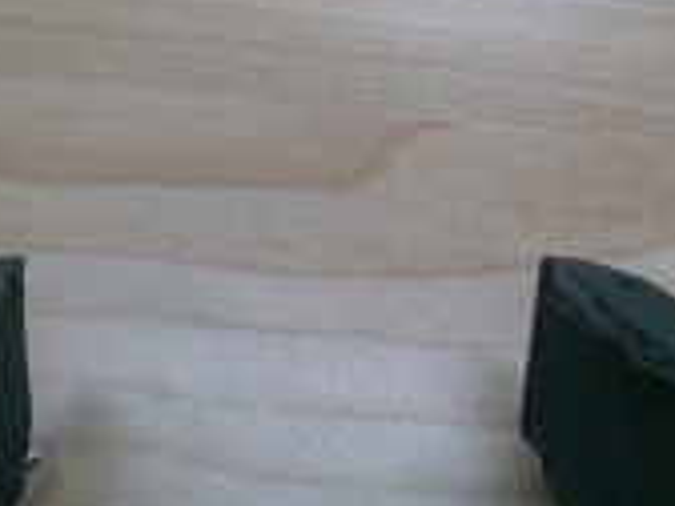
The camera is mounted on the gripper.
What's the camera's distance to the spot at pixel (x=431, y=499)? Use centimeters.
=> around 10.8 cm
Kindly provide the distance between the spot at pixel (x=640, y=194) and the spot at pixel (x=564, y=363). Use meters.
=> around 0.050 m
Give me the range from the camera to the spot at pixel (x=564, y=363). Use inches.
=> around 3.5 in
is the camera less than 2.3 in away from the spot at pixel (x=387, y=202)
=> no
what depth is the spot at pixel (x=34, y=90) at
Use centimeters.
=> around 13.4 cm
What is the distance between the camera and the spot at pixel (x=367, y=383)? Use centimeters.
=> around 11.4 cm
